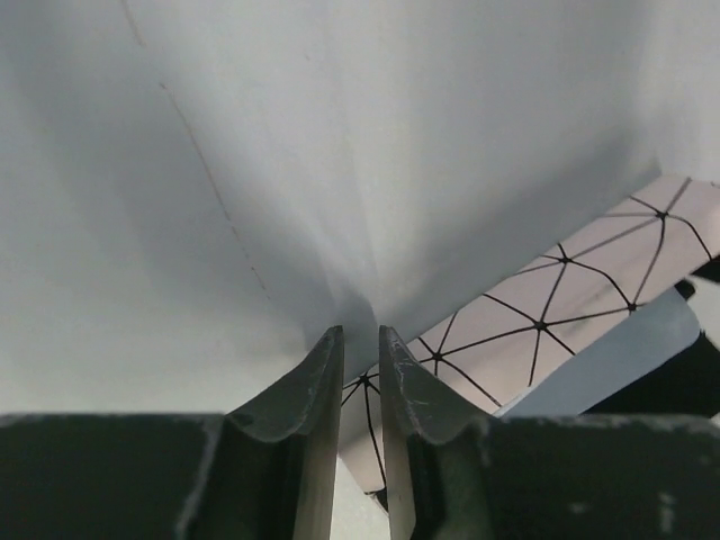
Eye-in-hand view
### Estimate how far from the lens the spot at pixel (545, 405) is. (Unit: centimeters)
Maybe 18.0 cm.

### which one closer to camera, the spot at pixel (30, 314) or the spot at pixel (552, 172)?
Pretty sure it's the spot at pixel (30, 314).

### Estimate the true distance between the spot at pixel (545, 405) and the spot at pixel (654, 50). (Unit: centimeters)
Roughly 13.6 cm.

